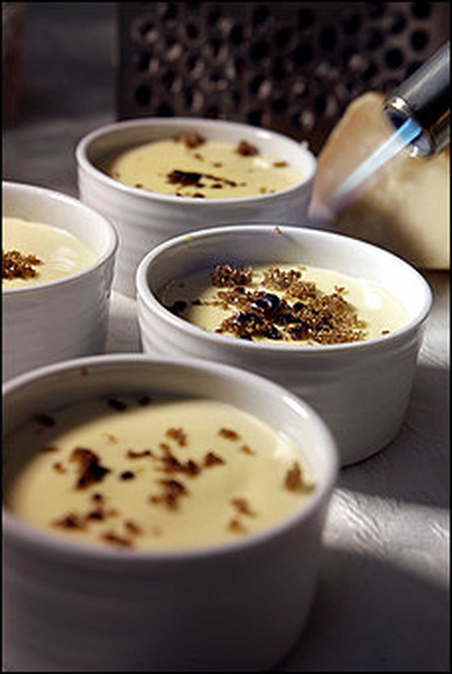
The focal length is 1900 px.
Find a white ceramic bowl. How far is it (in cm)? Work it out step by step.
Location: (304, 370)
Opposite edges: (148, 254), (411, 383)
Span in the image = √((411 − 148)² + (383 − 254)²) = 293 px
True span ≈ 8.6 cm
Distance from the camera = focal length × true span ÷ span in the image = 1900 × 8.6 ÷ 293 = 55.8 cm
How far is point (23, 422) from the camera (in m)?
0.500
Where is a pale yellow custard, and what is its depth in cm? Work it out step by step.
Location: (285, 305)
Opposite edges: (159, 297), (406, 313)
Span in the image = √((406 − 159)² + (313 − 297)²) = 248 px
True span ≈ 7.6 cm
Distance from the camera = focal length × true span ÷ span in the image = 1900 × 7.6 ÷ 248 = 58.2 cm
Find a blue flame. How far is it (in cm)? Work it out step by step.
Location: (374, 163)
Opposite edges: (330, 207), (416, 123)
Span in the image = √((416 − 330)² + (207 − 123)²) = 120 px
True span ≈ 4.4 cm
Distance from the camera = focal length × true span ÷ span in the image = 1900 × 4.4 ÷ 120 = 69.7 cm
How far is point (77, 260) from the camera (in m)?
0.599
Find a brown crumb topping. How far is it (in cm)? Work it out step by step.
Location: (284, 308)
Opposite edges: (217, 292), (363, 326)
Span in the image = √((363 − 217)² + (326 − 292)²) = 150 px
True span ≈ 4.6 cm
Distance from the camera = focal length × true span ÷ span in the image = 1900 × 4.6 ÷ 150 = 58.3 cm
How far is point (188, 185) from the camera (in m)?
0.662
